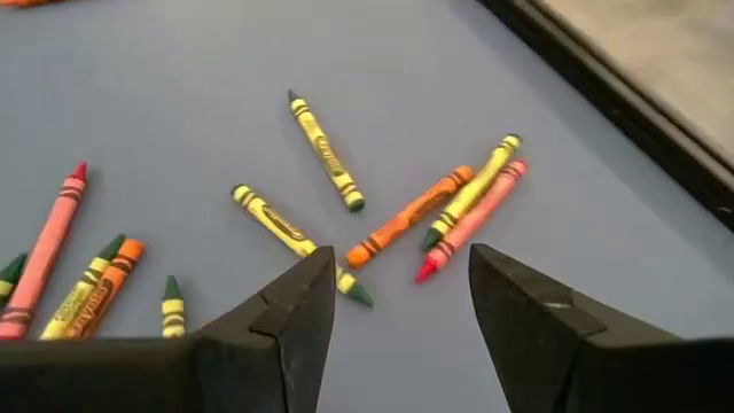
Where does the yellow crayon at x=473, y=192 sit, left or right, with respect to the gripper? right
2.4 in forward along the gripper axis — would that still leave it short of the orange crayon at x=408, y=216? yes
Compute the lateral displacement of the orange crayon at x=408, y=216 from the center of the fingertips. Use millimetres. right 10 mm
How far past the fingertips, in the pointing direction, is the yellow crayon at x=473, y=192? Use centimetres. 9.1 cm
